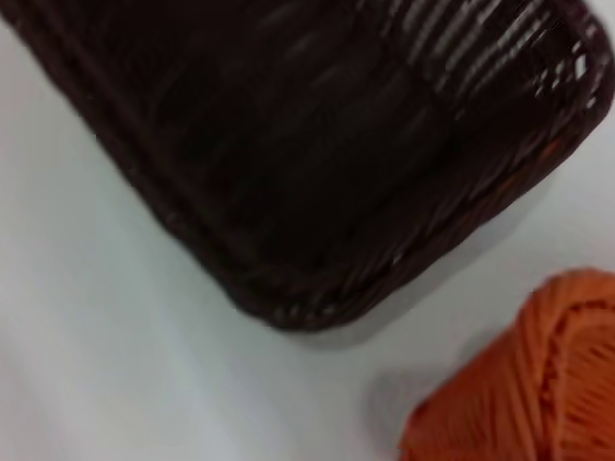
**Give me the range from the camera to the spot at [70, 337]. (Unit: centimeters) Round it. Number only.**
29

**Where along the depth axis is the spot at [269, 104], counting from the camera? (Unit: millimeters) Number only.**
329

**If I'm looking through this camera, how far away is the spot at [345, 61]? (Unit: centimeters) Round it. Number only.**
34

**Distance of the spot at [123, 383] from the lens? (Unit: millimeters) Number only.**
291

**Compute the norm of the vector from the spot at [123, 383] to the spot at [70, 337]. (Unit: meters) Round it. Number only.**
0.03

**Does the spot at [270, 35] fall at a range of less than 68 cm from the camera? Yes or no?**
yes

